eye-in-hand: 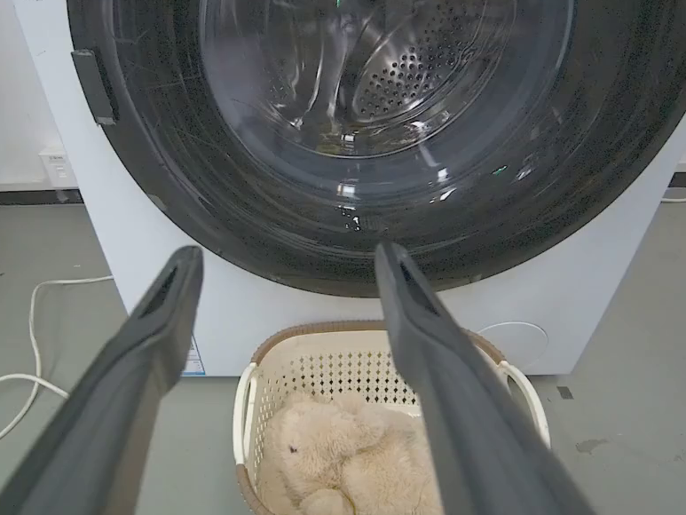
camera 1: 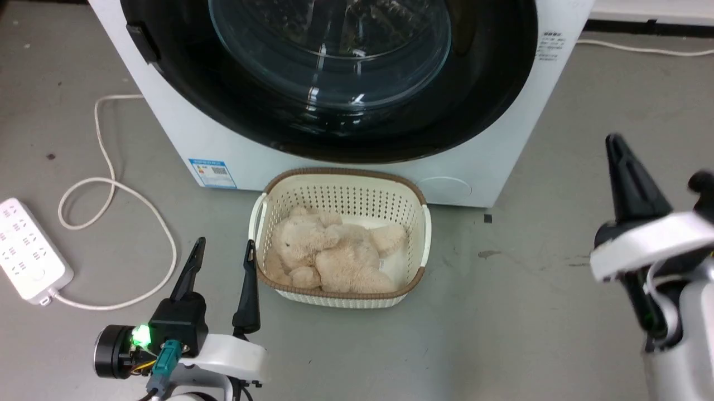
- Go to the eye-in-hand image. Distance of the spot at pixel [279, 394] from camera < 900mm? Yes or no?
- yes
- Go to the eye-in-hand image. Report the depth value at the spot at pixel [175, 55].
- 348mm or so.
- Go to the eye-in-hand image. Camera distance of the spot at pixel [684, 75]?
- I'd estimate 337mm.
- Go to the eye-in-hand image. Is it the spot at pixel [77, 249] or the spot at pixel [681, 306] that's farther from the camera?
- It would be the spot at pixel [77, 249].
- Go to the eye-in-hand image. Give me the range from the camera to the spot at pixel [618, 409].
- Depth: 650mm.
